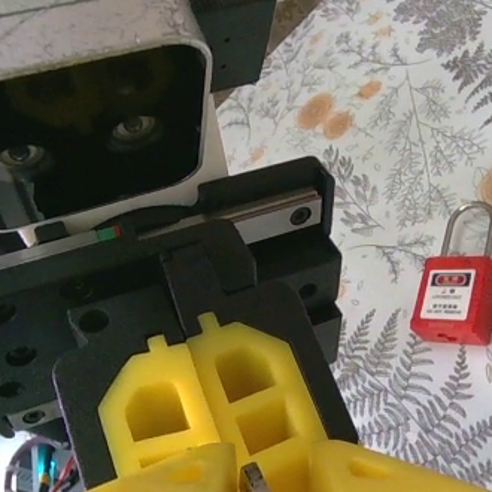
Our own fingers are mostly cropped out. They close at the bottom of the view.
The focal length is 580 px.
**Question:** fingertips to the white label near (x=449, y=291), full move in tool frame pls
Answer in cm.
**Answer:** 10.0 cm to the right, 8.4 cm down and 20.7 cm forward

